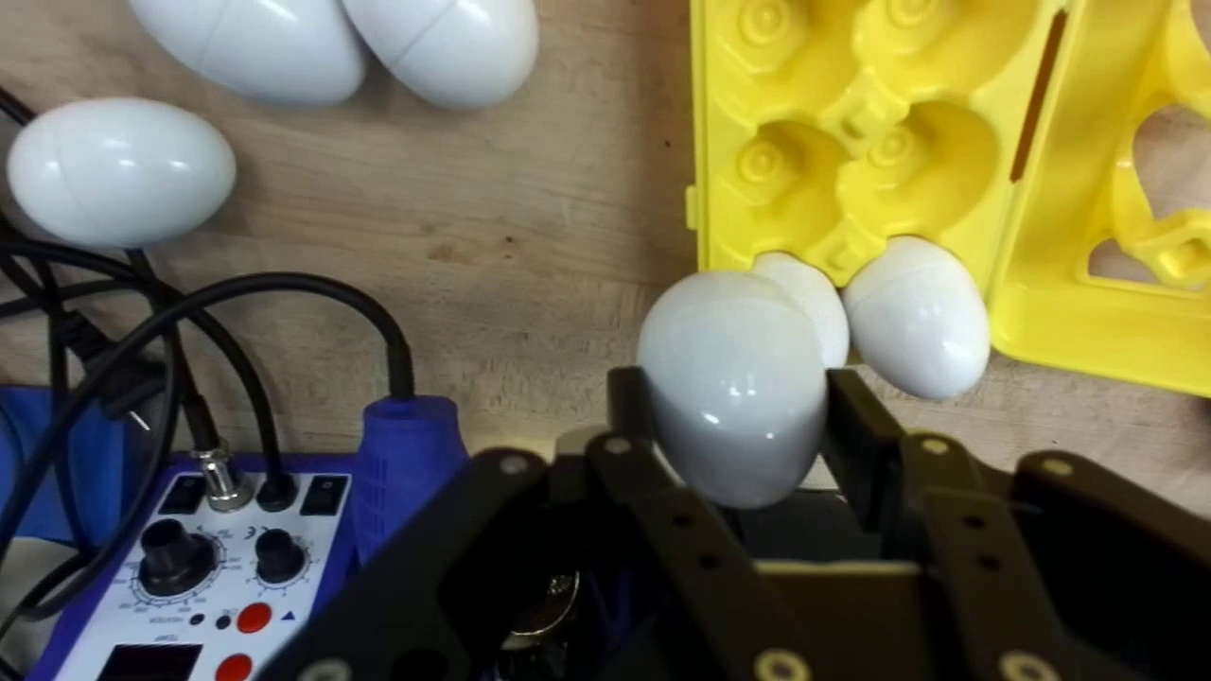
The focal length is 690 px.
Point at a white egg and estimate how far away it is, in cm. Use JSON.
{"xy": [734, 408], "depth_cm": 14.3}
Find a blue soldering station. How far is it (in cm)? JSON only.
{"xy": [190, 577], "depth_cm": 26.9}
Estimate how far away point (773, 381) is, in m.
0.145
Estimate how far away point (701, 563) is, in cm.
8.8
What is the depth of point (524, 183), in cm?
24.9
